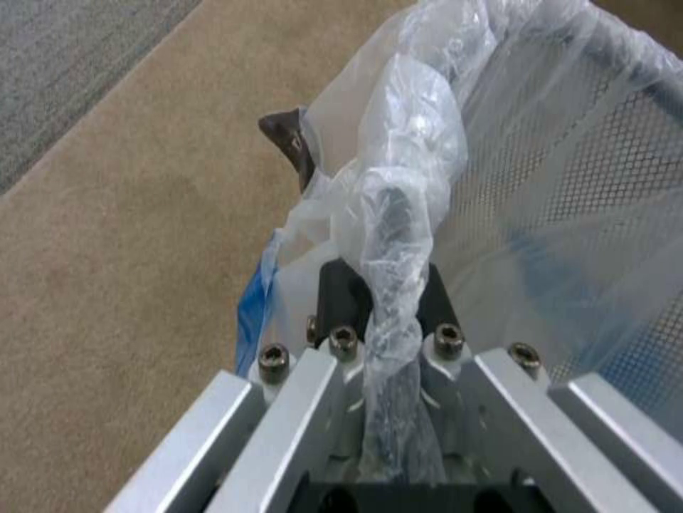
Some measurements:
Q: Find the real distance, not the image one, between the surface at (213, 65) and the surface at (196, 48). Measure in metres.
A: About 0.045 m apart.
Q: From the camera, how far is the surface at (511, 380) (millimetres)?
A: The depth is 79 mm.
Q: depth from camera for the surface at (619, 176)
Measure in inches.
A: It's 7.4 in away.
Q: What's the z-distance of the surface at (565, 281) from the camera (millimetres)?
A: 224 mm or so.
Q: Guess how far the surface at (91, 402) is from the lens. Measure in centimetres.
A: Around 37.0 cm.
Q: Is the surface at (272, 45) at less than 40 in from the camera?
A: Yes.
